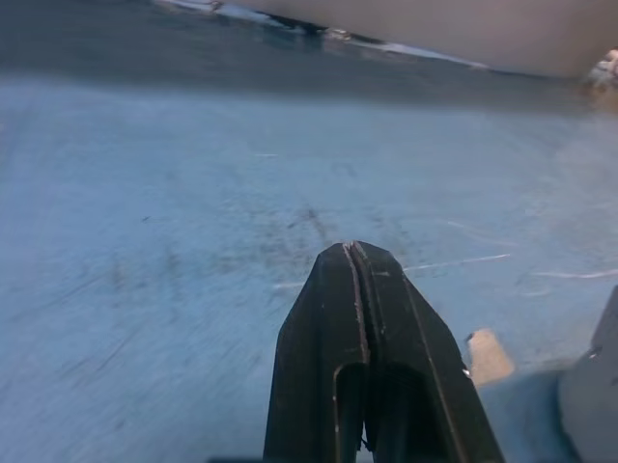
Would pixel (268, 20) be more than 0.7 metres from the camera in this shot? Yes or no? no
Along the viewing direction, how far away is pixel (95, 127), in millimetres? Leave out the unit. 260
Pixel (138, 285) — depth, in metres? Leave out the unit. 0.169
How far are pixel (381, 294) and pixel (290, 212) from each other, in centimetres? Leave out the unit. 16.4
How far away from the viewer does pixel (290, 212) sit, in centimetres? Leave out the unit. 23.3
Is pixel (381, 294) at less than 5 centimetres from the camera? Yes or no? no
